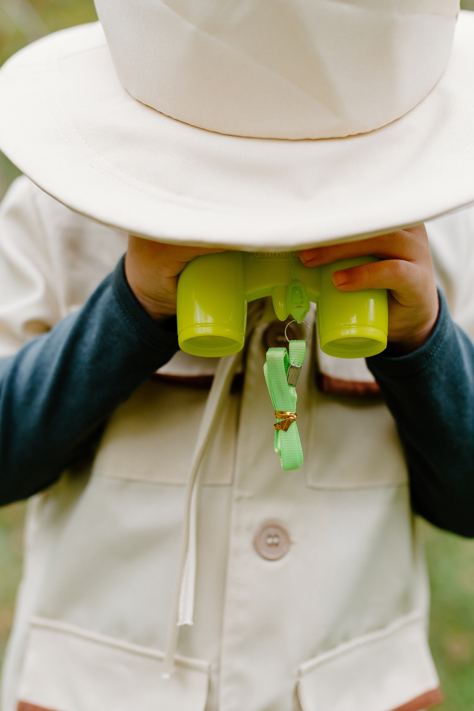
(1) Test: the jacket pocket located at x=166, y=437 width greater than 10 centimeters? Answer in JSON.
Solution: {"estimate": false}
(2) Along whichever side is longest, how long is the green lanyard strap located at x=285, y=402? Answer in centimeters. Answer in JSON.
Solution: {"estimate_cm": 5.4}
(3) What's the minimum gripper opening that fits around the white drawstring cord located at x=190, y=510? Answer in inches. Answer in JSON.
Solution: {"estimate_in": 0.2}
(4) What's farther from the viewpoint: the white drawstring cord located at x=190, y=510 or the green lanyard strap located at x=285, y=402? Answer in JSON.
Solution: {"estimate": "white drawstring cord"}
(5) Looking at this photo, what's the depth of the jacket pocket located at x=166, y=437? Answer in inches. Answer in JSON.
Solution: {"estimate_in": 18.9}
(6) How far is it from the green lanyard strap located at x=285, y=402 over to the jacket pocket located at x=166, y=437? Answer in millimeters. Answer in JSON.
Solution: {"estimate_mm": 123}
